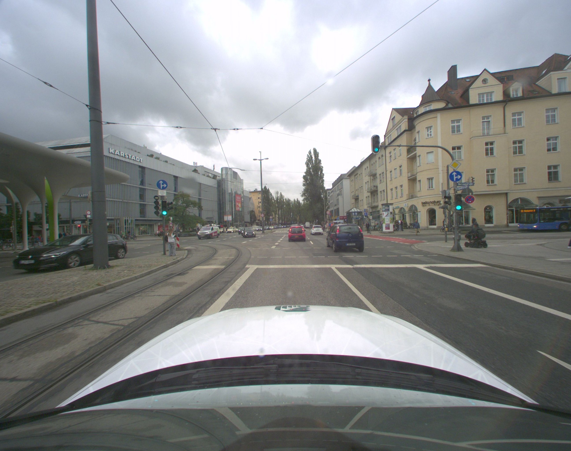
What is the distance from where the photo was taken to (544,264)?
7.21 m

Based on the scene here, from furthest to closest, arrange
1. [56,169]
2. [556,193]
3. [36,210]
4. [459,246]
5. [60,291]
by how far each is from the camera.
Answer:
1. [36,210]
2. [556,193]
3. [56,169]
4. [459,246]
5. [60,291]

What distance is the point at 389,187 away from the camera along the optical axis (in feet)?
148

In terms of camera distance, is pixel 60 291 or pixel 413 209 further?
pixel 413 209

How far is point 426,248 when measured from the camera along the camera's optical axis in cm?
1259

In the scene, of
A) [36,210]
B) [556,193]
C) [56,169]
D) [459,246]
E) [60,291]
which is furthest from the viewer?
[36,210]

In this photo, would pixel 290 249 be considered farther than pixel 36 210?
No

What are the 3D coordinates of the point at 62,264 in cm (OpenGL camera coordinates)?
(-946, -166, -891)

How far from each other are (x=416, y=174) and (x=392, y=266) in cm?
3370

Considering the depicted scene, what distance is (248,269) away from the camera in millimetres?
7458

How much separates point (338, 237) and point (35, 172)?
22.0m

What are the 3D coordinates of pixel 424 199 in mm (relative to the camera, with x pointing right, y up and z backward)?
(20450, 3708, -32352)

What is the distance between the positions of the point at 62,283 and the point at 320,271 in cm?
720

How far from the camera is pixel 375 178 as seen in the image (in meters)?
53.2

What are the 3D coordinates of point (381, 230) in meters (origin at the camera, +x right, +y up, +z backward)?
(13.16, -0.93, -30.61)

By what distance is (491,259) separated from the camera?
8.68 meters

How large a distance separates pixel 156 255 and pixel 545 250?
19764mm

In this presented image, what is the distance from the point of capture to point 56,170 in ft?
52.5

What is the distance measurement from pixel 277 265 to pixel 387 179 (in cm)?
4440

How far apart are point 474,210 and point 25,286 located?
41355 millimetres

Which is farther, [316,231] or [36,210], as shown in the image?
[36,210]

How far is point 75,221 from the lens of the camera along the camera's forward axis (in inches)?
1500

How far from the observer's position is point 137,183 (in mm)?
52622
